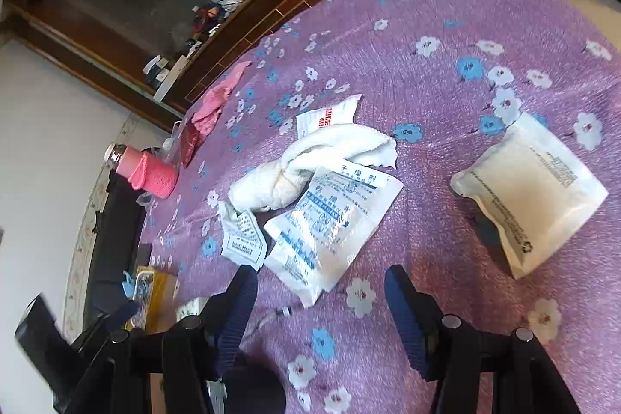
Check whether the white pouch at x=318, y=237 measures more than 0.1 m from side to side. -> no
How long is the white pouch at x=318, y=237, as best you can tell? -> approx. 0.108 m
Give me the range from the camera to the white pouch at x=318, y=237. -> approx. 0.170 m
